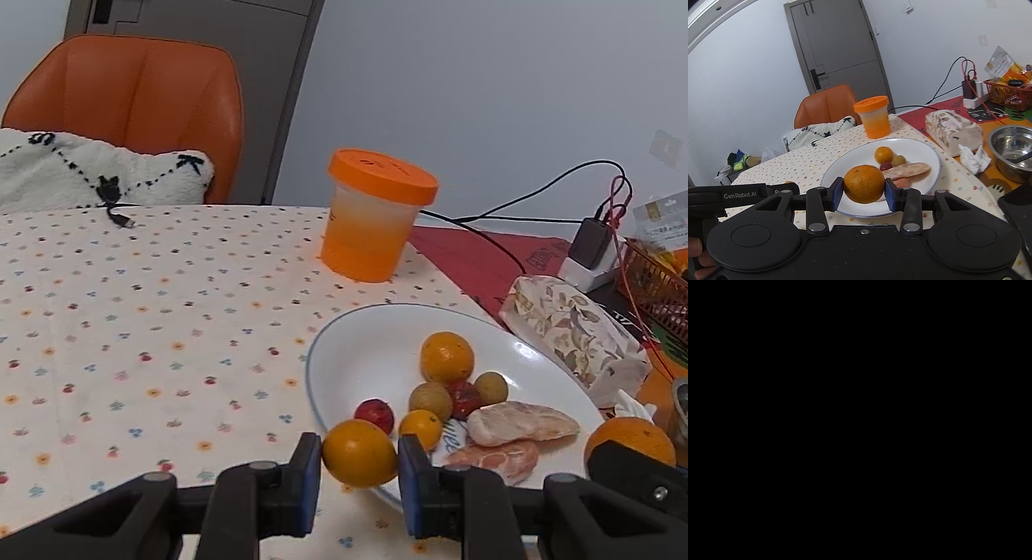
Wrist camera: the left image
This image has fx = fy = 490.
### Please compare the small orange kumquat seen at (357, 453) and the white plate seen at (361, 351) and say which is nearer to the camera. Answer in a sentence.
The nearer one is the small orange kumquat.

### Find the distance between the spot at pixel (157, 289) and the tissue pack seen at (575, 332). Tell me briefly.
Approximately 344 millimetres.

### Is the orange chair seen at (132, 110) nearer the camera than the orange-lidded cup seen at (375, 214), or is it the reverse? Answer in a sentence.
The orange-lidded cup is the nearer one.

### Please report the distance between the lens and the tissue pack seen at (575, 332). Answer in a sentence.
That's 379 millimetres.

### what is distance between the orange-lidded cup seen at (375, 214) and the orange chair seen at (132, 110)
Tell me briefly.
Looks like 648 millimetres.

### What's the spatial distance between the white plate seen at (361, 351) and the small orange kumquat seen at (357, 453)? Tell me briefly.
Around 176 millimetres.

### What distance separates the spot at pixel (480, 55) from the spot at pixel (349, 186)? Tell me briefly.
848 millimetres or so.

### Please tell me the depth of the spot at pixel (527, 383) as seen from the camera. Tell me briefly.
Around 334 millimetres.

